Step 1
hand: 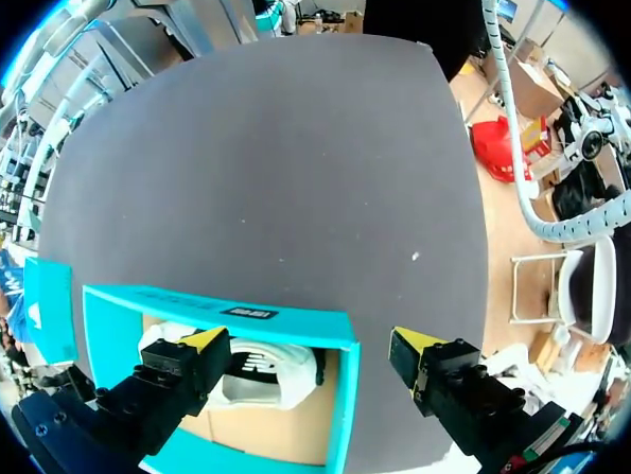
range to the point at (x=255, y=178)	13.2 inches
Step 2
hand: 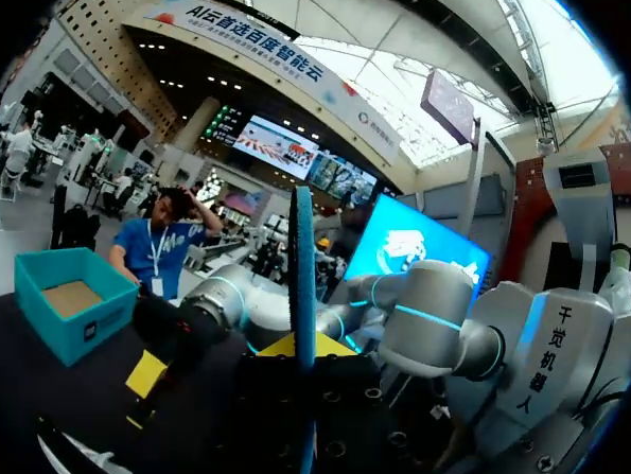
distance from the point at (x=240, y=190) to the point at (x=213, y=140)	88.9 inches
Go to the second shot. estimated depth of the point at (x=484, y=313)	16.3 inches
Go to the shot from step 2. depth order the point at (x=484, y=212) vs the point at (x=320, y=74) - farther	the point at (x=320, y=74)
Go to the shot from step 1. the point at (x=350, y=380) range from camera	5.8 inches
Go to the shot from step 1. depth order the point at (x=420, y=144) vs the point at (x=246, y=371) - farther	the point at (x=420, y=144)
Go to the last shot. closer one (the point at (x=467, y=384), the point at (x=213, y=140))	the point at (x=467, y=384)
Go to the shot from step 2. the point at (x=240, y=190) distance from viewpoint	294.3 inches
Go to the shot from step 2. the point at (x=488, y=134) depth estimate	69.7 inches
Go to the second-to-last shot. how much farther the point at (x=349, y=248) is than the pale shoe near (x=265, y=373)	2.7 inches
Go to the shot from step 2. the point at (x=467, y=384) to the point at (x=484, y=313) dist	7.0 inches
